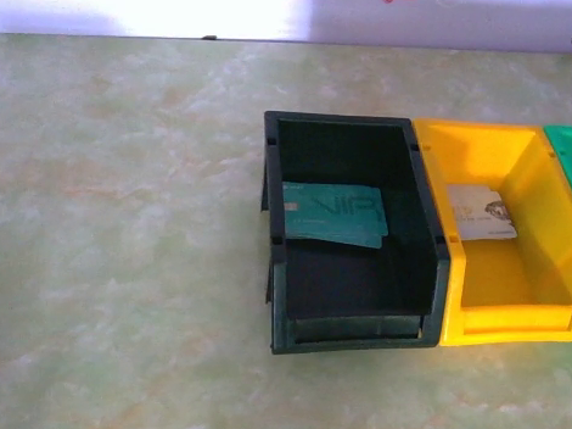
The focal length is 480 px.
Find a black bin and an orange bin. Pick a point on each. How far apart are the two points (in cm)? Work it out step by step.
Black bin: pixel (337, 295), depth ≈ 38.0 cm
Orange bin: pixel (527, 287), depth ≈ 40.9 cm
Gap across the image ≈ 16.4 cm
Depth gap = 40.9 − 38.0 = 2.9 cm
Straight-line distance = √(gap across the image² + depth gap²) = √(16.4² + 2.9²) = 16.7 cm
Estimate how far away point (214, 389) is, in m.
0.332
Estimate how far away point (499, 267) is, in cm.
41.6
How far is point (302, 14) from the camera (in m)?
0.533
